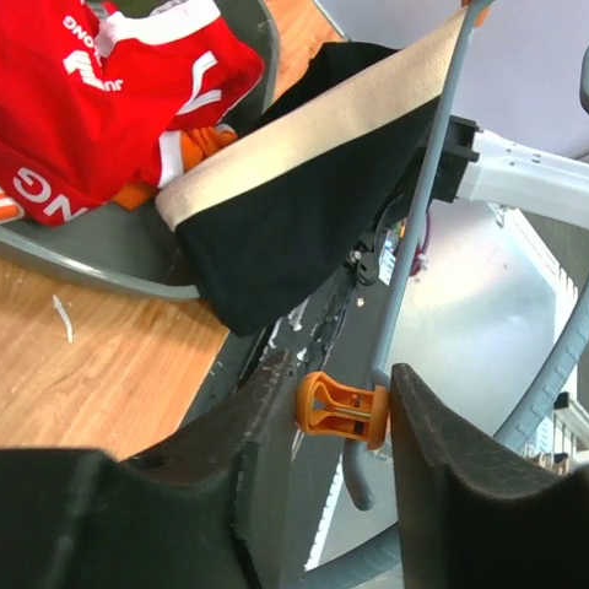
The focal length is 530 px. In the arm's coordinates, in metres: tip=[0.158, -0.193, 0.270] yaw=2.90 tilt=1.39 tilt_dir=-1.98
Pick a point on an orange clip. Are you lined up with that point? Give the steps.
Orange clip: at (330, 404)
Going straight down, the gripper lands at: (55, 463)
Error right in the image ~ -0.011 m (as if seen from straight overhead; perspective puts the point's pixel right of the landing spot)
Error up in the image ~ -0.015 m (as if seen from straight overhead; perspective puts the point's pixel above the landing spot)
Image right, in the arm's axes = (cos(yaw), sin(yaw)) = (cos(2.90), sin(2.90)) = (-0.971, 0.239)
Image up, in the arm's axes = (-sin(yaw), cos(yaw)) = (-0.239, -0.971)
Move = error right * image right + error up * image up = -0.011 * (-0.971, 0.239) + (-0.015) * (-0.239, -0.971) = (0.014, 0.012) m
Target = tip + move = (0.158, -0.193) + (0.014, 0.012) = (0.172, -0.181) m
Length of the move = sqrt(0.014**2 + 0.012**2) = 0.018 m
Lined up (within 0.02 m)? 0.018 < 0.02, so yes
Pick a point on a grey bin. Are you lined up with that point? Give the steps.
Grey bin: at (1, 233)
Going straight down, the gripper lands at: (55, 463)
Error right in the image ~ -0.072 m
Error up in the image ~ 0.106 m
Image right, in the arm's axes = (cos(yaw), sin(yaw)) = (cos(2.90), sin(2.90)) = (-0.971, 0.239)
Image up, in the arm's axes = (-sin(yaw), cos(yaw)) = (-0.239, -0.971)
Move = error right * image right + error up * image up = -0.072 * (-0.971, 0.239) + 0.106 * (-0.239, -0.971) = (0.045, -0.120) m
Target = tip + move = (0.158, -0.193) + (0.045, -0.120) = (0.203, -0.313) m
Length of the move = sqrt(0.045**2 + (-0.120)**2) = 0.128 m
Lined up (within 0.02 m)? 0.128 >= 0.02, so no
